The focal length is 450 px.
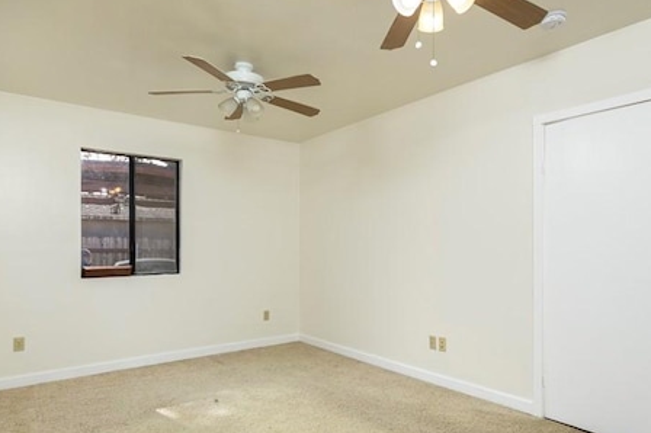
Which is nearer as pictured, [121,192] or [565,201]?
[565,201]

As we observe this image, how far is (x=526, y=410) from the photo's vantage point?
3006mm

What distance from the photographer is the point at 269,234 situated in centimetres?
544

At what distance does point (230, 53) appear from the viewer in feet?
10.2

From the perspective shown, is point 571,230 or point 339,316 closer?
point 571,230

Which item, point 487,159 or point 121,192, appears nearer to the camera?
point 487,159

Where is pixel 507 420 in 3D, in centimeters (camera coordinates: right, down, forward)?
(125, 140, 290)

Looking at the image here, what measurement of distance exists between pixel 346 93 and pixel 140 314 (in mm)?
2942

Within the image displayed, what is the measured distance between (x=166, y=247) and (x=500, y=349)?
349 cm

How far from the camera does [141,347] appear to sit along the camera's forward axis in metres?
4.55

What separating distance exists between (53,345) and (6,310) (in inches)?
18.6

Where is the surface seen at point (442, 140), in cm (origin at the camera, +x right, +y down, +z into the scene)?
(101, -65, 380)

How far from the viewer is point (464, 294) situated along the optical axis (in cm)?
354

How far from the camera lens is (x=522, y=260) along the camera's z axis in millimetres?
3137

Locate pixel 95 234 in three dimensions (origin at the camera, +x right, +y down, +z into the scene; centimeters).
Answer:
(-220, 19, 449)

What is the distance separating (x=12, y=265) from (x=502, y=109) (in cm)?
421

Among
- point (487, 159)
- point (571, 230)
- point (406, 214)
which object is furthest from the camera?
point (406, 214)

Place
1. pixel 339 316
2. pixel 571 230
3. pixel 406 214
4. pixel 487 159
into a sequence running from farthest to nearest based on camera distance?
pixel 339 316 > pixel 406 214 > pixel 487 159 > pixel 571 230

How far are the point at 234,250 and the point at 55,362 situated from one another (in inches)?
77.5

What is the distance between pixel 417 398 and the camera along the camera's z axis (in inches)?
133

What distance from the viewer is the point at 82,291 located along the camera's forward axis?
14.1ft

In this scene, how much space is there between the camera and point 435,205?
3.84m

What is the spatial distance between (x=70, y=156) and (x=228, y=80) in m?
2.17
